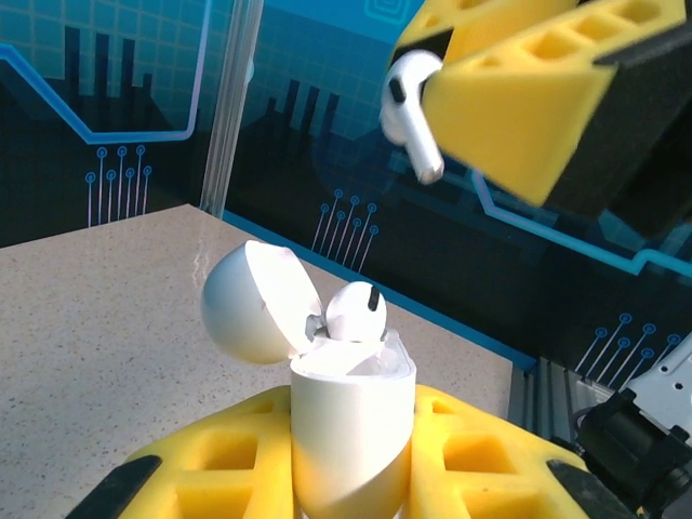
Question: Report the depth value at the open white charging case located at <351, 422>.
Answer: 2.4 in

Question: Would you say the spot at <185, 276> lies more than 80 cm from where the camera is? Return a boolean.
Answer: false

